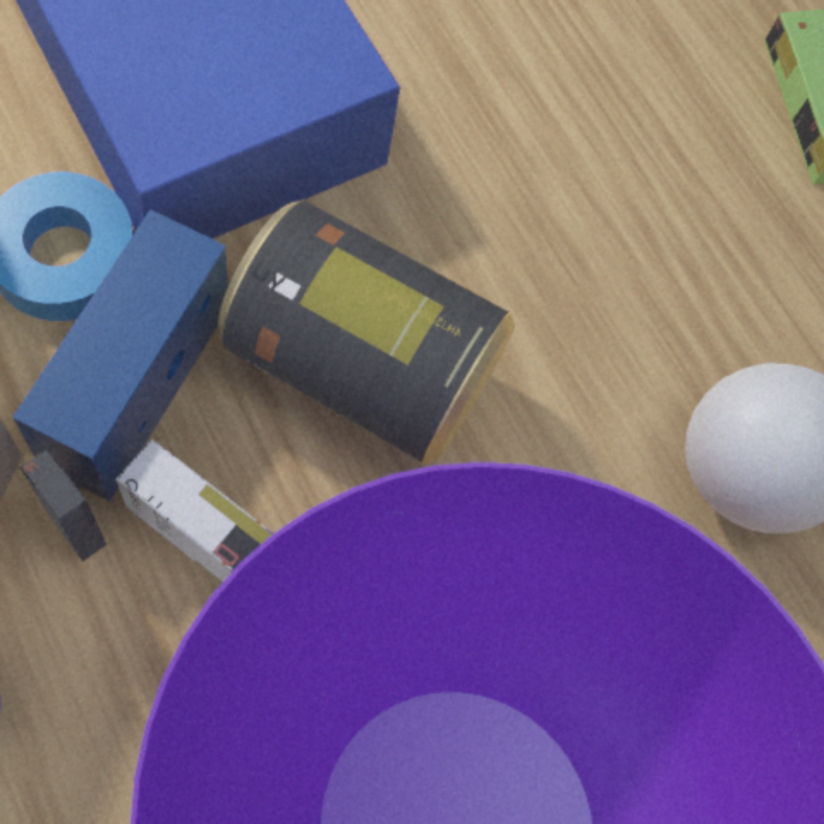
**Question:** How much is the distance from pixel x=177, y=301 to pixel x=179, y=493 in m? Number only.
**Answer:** 0.08

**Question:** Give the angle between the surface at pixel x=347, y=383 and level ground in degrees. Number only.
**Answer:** 62

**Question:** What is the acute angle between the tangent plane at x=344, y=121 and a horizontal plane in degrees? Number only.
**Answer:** 89

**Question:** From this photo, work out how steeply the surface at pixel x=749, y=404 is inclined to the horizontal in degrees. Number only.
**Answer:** 38

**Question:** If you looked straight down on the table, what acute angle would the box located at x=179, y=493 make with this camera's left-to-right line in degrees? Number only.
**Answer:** 36

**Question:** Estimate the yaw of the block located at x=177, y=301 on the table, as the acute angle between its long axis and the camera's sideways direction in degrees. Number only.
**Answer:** 64

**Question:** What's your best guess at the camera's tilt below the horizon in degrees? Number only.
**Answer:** 68

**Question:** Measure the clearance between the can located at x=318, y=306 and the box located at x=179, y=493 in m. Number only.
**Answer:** 0.05

